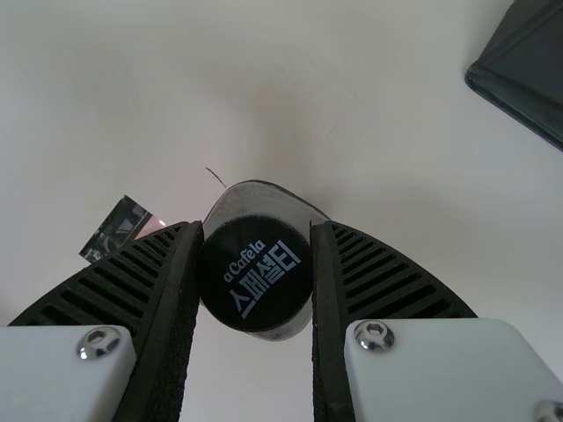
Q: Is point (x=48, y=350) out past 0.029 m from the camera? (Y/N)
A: Y.
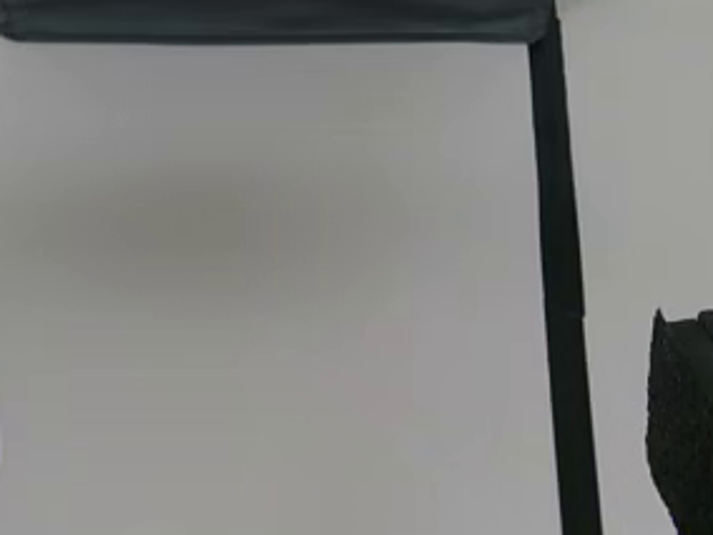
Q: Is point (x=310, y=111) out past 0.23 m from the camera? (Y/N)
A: Y.
